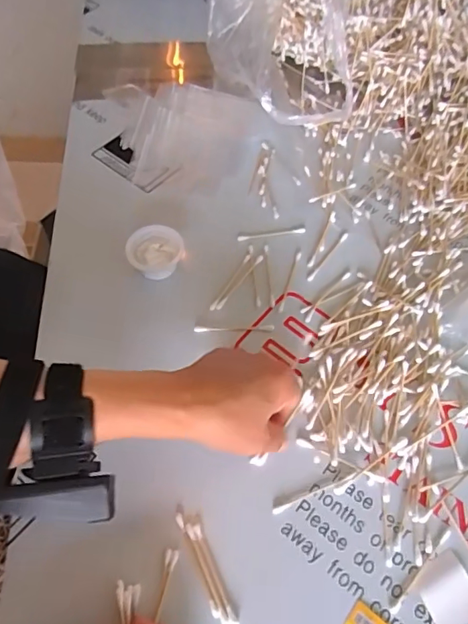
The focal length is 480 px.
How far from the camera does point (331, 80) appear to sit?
23.89 inches

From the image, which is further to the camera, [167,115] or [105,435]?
[167,115]

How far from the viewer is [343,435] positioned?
0.396m

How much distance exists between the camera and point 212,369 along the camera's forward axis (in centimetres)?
35.0

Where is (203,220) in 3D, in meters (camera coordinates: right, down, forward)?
(-0.032, -0.097, 0.514)

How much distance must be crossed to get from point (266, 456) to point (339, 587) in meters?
0.105

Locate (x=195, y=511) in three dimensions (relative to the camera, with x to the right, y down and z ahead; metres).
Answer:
(-0.029, 0.152, 0.372)

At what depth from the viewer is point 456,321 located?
43.7 centimetres

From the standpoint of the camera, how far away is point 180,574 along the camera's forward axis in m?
0.352

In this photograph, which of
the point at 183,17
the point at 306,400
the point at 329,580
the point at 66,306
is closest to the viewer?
the point at 329,580

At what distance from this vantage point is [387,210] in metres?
0.522

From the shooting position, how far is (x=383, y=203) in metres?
0.524

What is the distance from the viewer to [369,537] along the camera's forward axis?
365mm

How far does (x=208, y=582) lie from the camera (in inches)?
13.78

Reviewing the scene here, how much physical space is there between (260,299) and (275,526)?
0.198 meters

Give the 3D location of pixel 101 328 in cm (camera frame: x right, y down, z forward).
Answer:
(-12.2, 1.5, 45.2)

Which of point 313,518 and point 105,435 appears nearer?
point 105,435

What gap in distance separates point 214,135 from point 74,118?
176 mm

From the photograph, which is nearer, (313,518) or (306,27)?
(313,518)

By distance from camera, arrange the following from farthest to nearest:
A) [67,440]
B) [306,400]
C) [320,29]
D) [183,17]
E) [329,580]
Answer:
[183,17], [320,29], [306,400], [329,580], [67,440]

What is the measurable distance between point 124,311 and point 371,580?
0.303 metres

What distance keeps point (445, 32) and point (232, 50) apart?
0.239m

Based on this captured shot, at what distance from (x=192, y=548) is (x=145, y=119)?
46.2 cm
